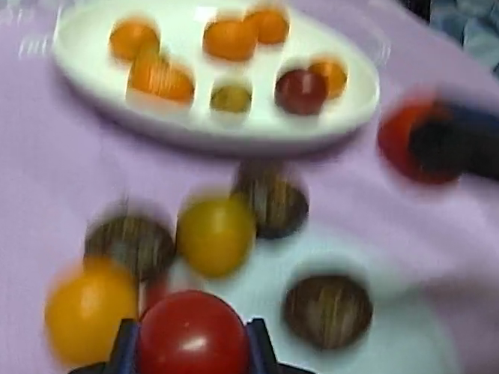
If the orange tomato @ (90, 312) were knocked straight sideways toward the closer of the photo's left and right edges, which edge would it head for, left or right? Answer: left
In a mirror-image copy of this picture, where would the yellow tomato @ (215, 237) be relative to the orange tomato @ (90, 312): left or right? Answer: left
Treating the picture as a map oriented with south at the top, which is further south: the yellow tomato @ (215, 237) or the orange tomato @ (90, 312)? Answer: the yellow tomato
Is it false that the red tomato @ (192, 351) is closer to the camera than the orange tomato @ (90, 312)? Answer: no
